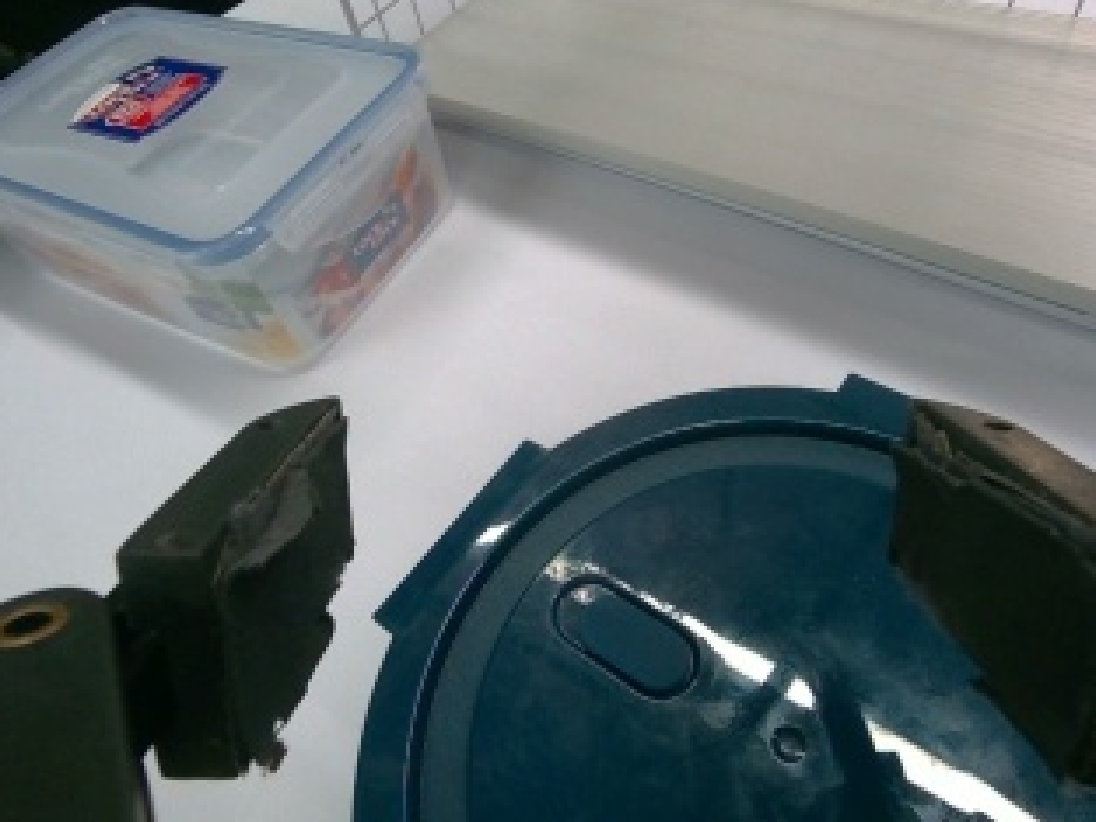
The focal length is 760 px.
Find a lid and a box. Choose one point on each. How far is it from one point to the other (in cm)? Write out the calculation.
Lid: at (162, 131), depth ≈ 27.3 cm
Box: at (197, 159), depth ≈ 25.9 cm
Gap in the image plane ≈ 2.5 cm
Depth gap = 27.3 - 25.9 = 1.4 cm
Total distance = sqrt(gap in the image plane^2 + depth gap^2) = sqrt(2.5^2 + 1.4^2) = 2.9 cm
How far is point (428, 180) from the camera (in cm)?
30.4
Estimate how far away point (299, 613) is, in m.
0.084
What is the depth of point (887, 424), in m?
0.155
